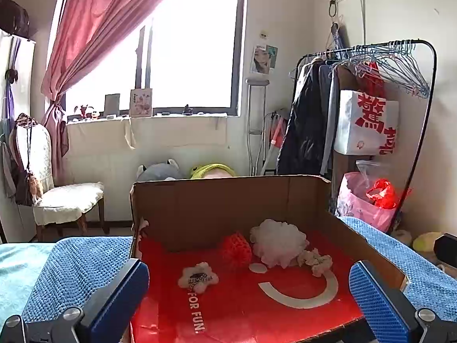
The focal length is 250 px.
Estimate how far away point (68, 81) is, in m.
1.44
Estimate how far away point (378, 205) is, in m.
0.90
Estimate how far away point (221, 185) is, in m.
0.41
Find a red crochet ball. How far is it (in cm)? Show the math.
Position in the image: (235, 249)
Edge pixels: (225, 237), (248, 265)
Size in pixels = sqrt((248 - 225)^2 + (265 - 237)^2) = 36 px
True size ≈ 5.8 cm
Depth = focal length * true size / size in pixels = 250 * 5.8 / 36 = 40.3 cm
